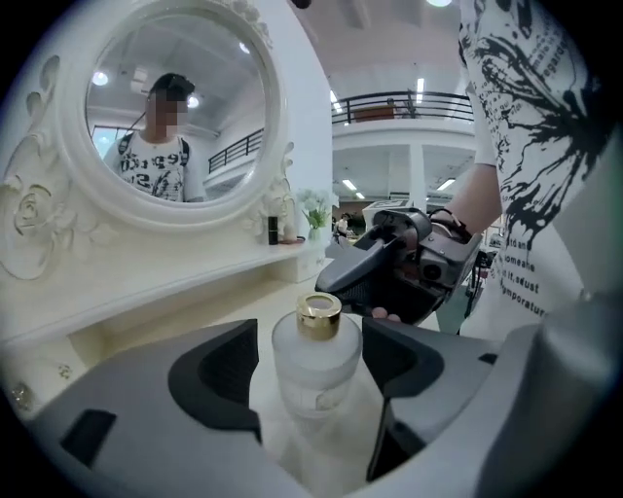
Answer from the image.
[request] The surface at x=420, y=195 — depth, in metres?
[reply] The camera is 2.023 m from the surface at x=420, y=195.
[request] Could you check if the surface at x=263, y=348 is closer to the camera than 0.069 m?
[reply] no
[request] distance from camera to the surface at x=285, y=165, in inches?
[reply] The depth is 16.7 in.
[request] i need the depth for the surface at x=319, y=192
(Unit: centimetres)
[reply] That's 49.2 cm.
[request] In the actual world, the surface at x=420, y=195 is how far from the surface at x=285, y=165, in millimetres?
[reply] 2546 mm
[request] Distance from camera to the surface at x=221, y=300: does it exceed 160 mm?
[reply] yes
